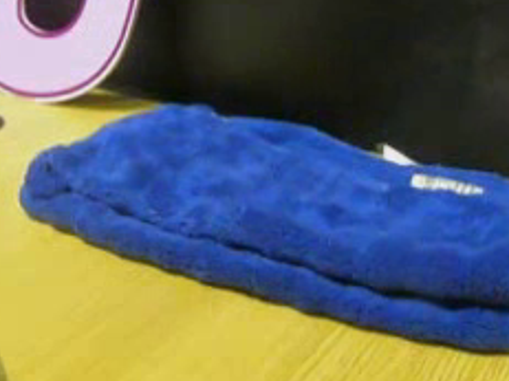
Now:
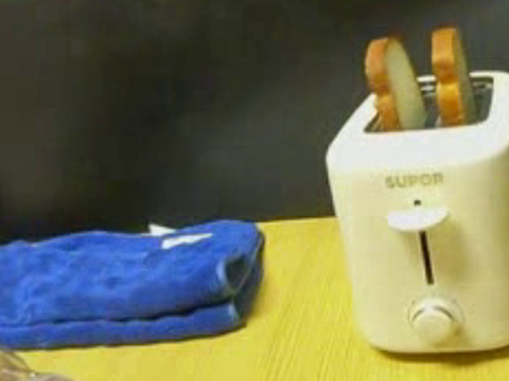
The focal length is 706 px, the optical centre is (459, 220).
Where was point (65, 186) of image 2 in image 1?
[288, 56]
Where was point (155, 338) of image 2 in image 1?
[384, 325]
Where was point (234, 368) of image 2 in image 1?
out of view
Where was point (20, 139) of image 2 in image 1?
out of view
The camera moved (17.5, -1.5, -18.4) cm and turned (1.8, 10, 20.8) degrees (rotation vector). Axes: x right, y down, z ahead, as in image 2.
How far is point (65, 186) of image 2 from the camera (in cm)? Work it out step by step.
Same point in image 1: (288, 56)
Lens distortion: too large to triangulate
Estimated depth ≈ 73.9 cm
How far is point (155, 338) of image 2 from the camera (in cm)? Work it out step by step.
Same point in image 1: (384, 325)
Lens distortion: too large to triangulate
Estimated depth ≈ 53.8 cm
